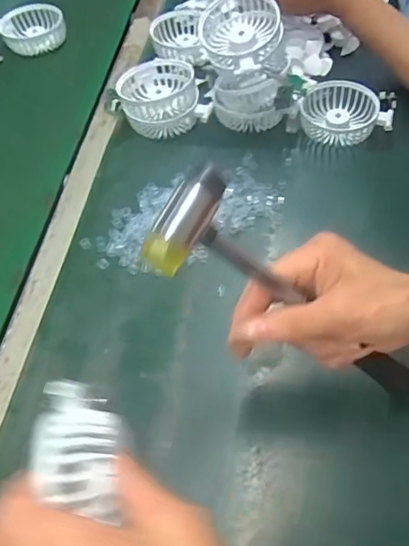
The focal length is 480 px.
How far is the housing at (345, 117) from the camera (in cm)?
56.4
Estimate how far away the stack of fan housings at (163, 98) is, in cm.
57.1
